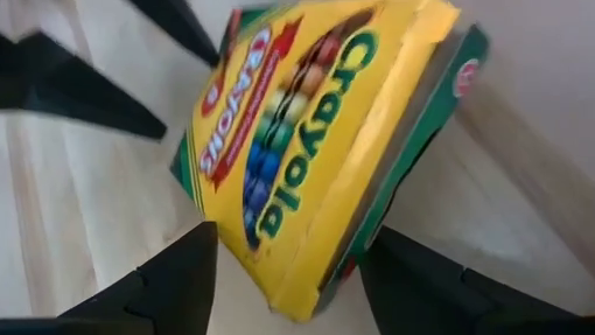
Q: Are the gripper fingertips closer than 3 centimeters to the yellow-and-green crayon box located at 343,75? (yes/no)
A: no
